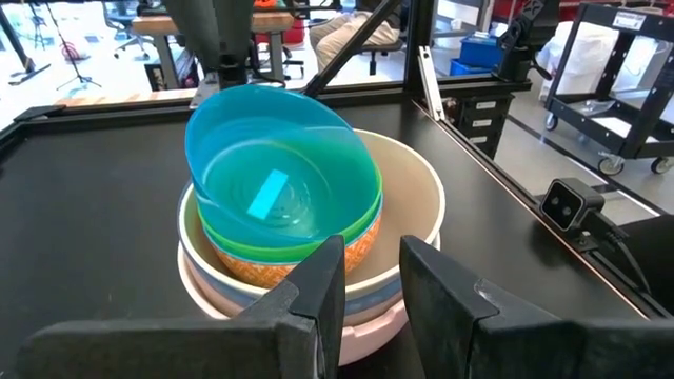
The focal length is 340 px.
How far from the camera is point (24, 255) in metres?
0.345

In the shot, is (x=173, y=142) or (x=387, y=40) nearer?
(x=173, y=142)

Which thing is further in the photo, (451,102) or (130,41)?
(130,41)

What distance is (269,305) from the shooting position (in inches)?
2.48

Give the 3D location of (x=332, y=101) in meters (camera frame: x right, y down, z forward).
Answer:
(-0.016, -0.176, 0.664)

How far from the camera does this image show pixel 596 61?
90.29 inches

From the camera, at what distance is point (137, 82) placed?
9.221 ft

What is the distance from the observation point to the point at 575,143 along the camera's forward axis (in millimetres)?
2296

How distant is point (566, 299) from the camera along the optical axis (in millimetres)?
296

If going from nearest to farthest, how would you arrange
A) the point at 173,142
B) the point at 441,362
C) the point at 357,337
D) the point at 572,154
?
the point at 441,362
the point at 357,337
the point at 173,142
the point at 572,154

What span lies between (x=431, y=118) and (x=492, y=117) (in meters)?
0.254

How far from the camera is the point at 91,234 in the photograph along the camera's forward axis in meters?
0.371

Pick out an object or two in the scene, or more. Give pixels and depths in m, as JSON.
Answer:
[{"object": "cream bowl", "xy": [416, 200], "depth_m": 0.243}, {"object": "teal bowl", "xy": [279, 167], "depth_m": 0.251}, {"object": "green bowl", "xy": [284, 254], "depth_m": 0.178}]

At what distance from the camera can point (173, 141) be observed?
21.66 inches

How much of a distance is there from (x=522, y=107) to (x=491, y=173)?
2.773 metres

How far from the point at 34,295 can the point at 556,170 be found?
2333mm

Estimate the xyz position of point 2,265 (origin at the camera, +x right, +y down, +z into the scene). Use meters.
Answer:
(-0.334, 0.073, 0.335)

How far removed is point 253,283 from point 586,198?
1.104 ft
